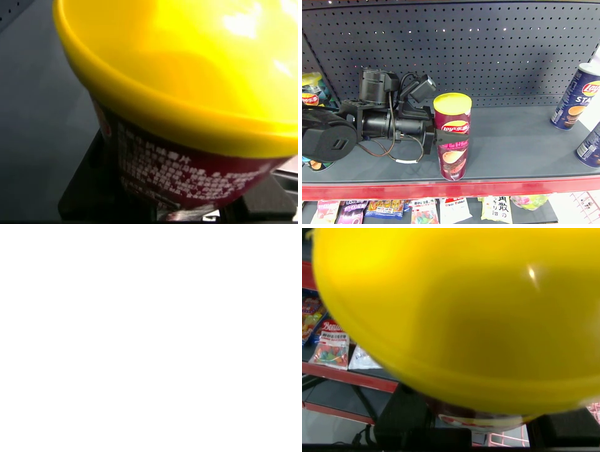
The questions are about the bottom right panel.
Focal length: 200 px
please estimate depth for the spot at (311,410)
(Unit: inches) Approximately 41.5 inches.
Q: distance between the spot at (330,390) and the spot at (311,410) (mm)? Approximately 155 millimeters.
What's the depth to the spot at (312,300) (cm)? Approximately 76.5 centimeters.
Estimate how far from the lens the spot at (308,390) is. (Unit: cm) Approximately 102.9 centimeters.
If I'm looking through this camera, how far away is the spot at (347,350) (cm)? Approximately 66.9 centimeters.
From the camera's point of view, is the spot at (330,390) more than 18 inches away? Yes.
